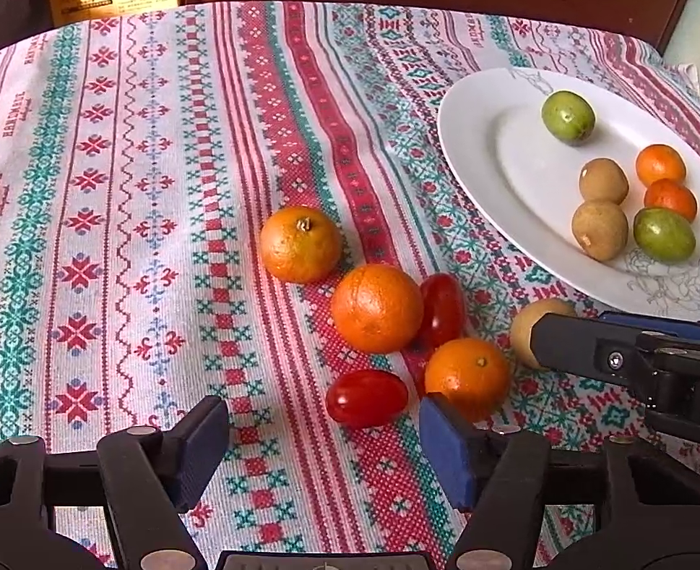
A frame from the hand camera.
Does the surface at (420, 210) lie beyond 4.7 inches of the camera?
yes
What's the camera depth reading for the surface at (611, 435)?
around 7.3 inches
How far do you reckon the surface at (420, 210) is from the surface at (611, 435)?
around 5.1 inches
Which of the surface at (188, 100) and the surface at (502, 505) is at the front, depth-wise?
the surface at (502, 505)
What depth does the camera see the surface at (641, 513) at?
around 2.6 inches
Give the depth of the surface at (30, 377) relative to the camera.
around 6.5 inches
